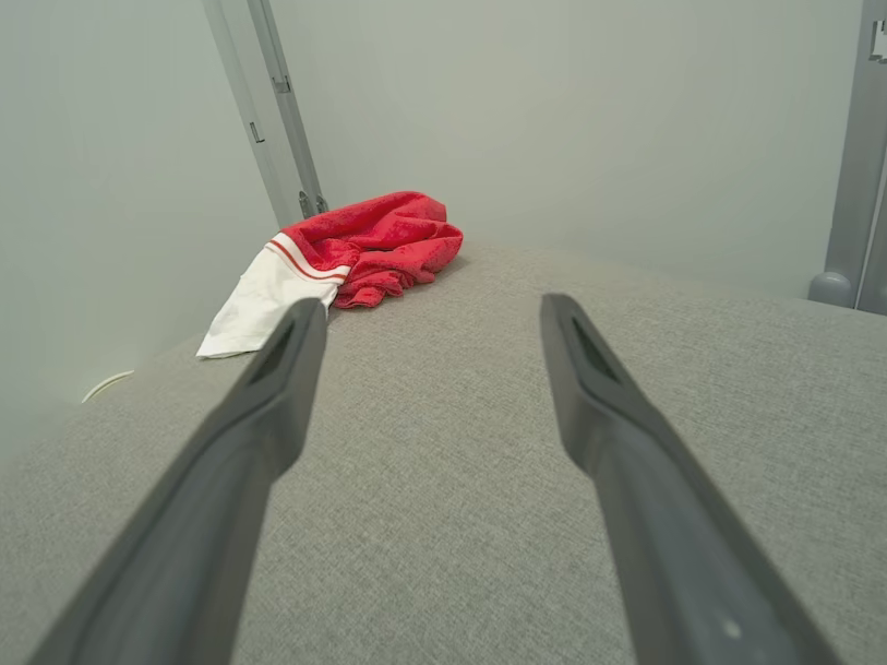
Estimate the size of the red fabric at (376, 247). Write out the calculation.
Physical span ≈ 12.2 cm
Endpoints: (320, 270), (445, 220)
Span in pixels = √((445 - 320)² + (270 - 220)²) = 135 px
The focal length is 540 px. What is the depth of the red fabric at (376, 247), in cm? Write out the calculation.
Depth = focal length × physical span / span in pixels = 540 × 12.2 / 135 = 48.8 cm
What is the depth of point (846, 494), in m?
0.224
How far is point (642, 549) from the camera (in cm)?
6.5
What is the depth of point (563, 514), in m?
0.245
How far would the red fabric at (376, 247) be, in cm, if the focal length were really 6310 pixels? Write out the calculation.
Depth = focal length × physical span / span in pixels = 6310 × 12.2 / 135 = 570.2 cm
